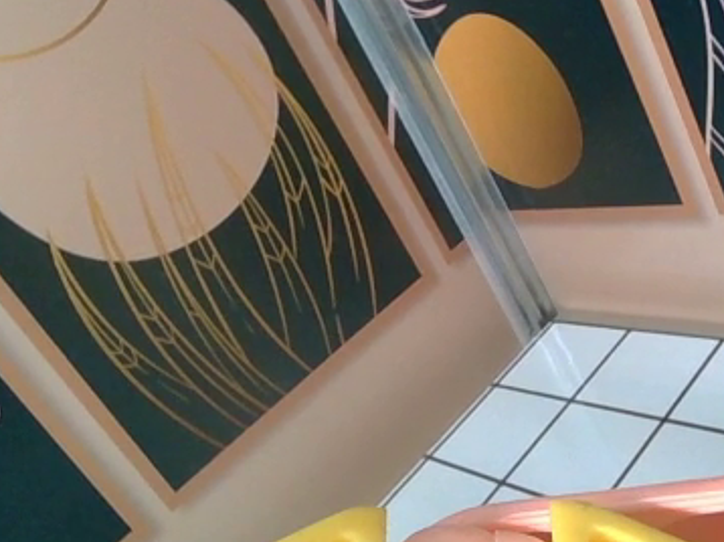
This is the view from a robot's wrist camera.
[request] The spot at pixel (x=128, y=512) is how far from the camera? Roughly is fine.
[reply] Around 67 centimetres.
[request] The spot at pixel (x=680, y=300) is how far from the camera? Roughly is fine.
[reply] Around 71 centimetres.
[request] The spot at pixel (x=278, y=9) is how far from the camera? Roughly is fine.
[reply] Around 72 centimetres.
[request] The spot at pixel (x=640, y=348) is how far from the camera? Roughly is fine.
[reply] Around 70 centimetres.
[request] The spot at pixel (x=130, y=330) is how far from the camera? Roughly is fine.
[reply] Around 67 centimetres.
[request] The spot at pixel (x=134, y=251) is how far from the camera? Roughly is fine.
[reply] Around 67 centimetres.
